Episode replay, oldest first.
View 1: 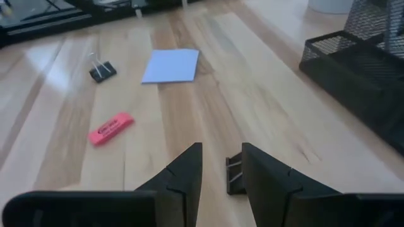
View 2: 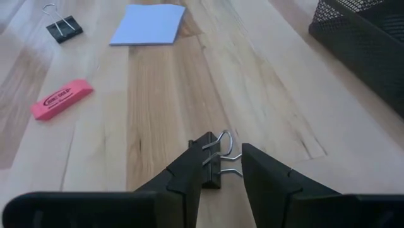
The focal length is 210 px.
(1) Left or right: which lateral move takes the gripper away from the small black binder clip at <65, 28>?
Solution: right
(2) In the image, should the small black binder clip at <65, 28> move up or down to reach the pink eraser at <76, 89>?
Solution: down
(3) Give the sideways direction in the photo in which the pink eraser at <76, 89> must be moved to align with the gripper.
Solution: right
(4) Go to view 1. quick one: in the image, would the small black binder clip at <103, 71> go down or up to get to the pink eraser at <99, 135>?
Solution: down
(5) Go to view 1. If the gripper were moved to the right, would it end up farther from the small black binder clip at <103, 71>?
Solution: yep
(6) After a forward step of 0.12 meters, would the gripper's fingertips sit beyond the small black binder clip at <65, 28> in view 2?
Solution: nope
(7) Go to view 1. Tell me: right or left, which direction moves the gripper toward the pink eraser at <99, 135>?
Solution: left
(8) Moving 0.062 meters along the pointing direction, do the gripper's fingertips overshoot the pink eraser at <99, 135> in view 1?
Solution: nope
